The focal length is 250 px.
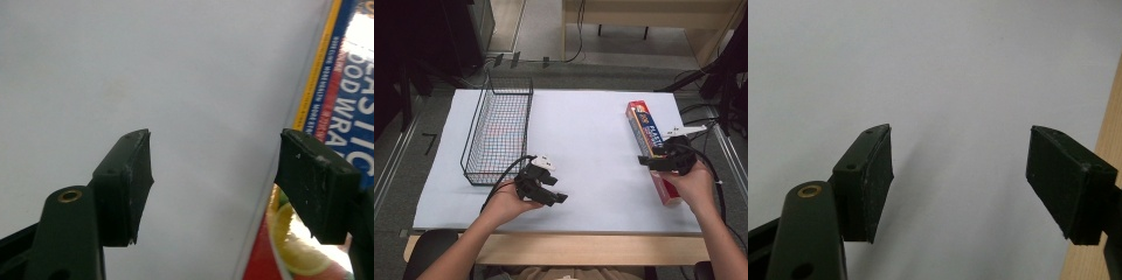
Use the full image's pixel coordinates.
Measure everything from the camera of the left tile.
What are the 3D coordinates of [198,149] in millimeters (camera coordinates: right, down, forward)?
(9, 7, 192)

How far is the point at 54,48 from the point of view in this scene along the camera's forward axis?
256mm

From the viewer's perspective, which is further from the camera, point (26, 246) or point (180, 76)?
point (180, 76)

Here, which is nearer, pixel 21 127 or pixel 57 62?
pixel 21 127

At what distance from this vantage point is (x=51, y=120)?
22.0 cm

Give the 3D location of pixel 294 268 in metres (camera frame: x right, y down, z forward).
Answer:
(0.056, 0.067, 0.129)

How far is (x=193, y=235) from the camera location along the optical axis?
16.8cm

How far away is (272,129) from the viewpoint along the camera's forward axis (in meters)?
0.19

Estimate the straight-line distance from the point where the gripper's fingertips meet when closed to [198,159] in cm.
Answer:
7.8

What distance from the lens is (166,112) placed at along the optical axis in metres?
0.21

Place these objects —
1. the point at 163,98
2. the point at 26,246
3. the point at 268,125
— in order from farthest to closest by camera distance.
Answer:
1. the point at 163,98
2. the point at 268,125
3. the point at 26,246

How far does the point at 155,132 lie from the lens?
0.666 feet

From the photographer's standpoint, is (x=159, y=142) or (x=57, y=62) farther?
(x=57, y=62)

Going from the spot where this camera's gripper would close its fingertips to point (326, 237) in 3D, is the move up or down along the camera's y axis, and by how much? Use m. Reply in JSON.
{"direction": "down", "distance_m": 0.023}

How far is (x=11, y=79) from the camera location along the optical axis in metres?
0.25

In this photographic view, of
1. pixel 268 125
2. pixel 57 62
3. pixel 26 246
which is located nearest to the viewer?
pixel 26 246

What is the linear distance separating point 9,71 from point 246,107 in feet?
0.74

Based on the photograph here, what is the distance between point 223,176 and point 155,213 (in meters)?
0.05

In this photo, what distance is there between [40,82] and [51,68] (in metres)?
0.02

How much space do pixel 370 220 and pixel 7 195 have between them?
0.744 ft

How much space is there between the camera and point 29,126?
0.22m

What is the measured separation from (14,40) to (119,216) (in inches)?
11.00

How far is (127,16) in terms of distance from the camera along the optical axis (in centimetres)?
26.1

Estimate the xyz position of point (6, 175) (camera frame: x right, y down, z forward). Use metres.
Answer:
(-0.140, 0.028, 0.204)

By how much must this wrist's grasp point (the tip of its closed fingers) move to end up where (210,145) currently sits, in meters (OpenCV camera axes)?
(0.003, -0.002, 0.081)

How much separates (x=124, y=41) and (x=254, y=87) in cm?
13.3

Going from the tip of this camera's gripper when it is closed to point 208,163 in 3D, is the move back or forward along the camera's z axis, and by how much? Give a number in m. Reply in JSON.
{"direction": "forward", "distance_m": 0.075}
